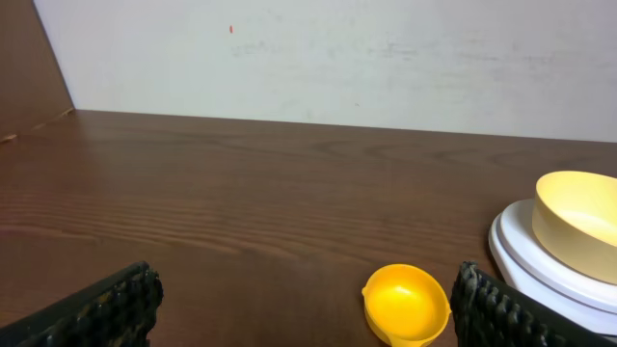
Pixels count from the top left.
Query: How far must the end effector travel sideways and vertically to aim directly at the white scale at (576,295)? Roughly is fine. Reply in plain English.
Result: The offset is 0.22 metres to the right and 0.13 metres down.
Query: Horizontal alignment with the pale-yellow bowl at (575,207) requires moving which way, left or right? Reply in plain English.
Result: Right, I think.
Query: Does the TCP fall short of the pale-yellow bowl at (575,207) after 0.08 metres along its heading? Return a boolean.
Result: true
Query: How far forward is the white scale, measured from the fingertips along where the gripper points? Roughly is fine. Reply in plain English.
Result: I'd say 0.11 metres.
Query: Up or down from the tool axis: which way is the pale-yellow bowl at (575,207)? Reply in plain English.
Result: To aim directly at the pale-yellow bowl at (575,207), the end effector must shift, in its own frame, down.
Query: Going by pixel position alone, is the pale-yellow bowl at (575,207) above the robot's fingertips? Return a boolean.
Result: True.
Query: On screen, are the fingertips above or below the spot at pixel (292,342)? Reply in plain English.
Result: The fingertips appear above the spot at pixel (292,342) in the photo.
